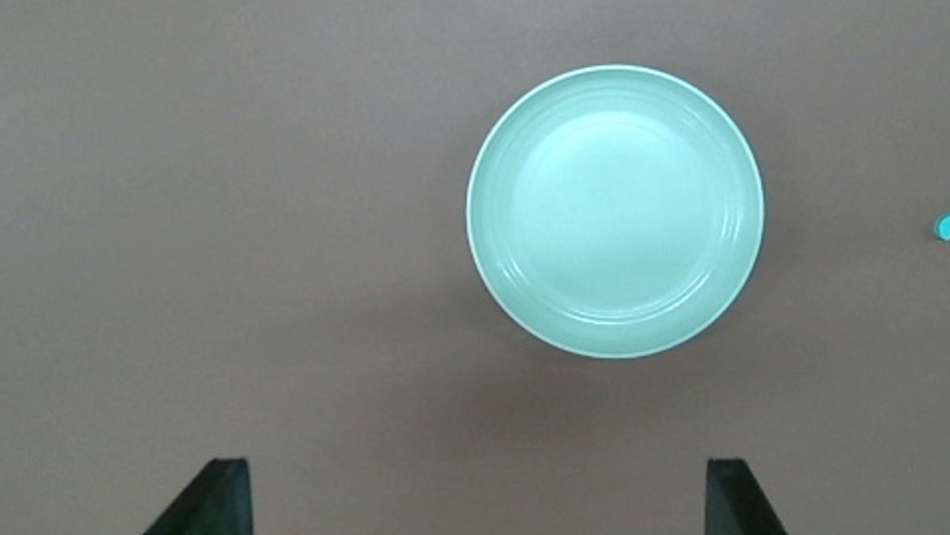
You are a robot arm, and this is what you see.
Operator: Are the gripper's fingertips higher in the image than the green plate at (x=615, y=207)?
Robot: no
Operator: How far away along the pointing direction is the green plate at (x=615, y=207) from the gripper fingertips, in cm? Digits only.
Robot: 37.1
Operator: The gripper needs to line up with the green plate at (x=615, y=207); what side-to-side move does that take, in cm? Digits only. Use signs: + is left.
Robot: -6.9
